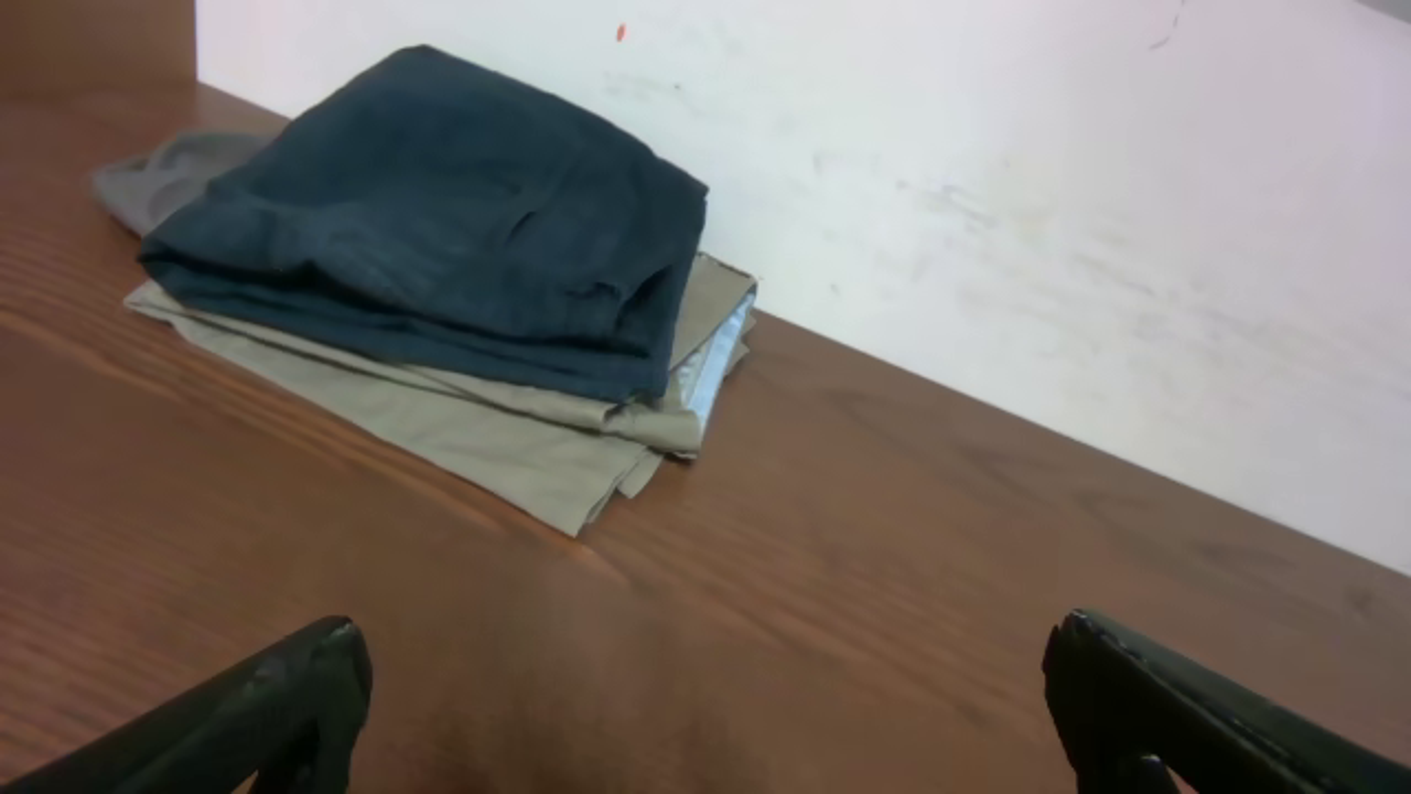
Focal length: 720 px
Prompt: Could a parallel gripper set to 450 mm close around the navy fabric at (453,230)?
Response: Yes.

